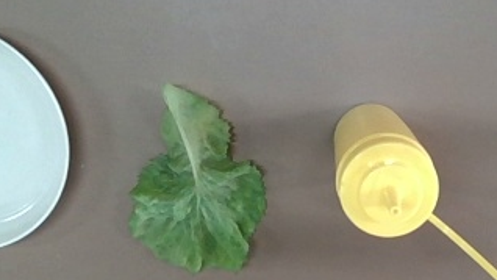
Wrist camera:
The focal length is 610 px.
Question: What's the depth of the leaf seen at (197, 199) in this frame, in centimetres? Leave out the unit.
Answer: 52.6

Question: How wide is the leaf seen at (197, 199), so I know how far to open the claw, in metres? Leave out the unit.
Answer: 0.111

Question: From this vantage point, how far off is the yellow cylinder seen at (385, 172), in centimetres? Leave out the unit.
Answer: 36.3

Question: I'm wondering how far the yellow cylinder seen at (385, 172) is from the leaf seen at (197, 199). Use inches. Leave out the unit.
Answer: 8.6

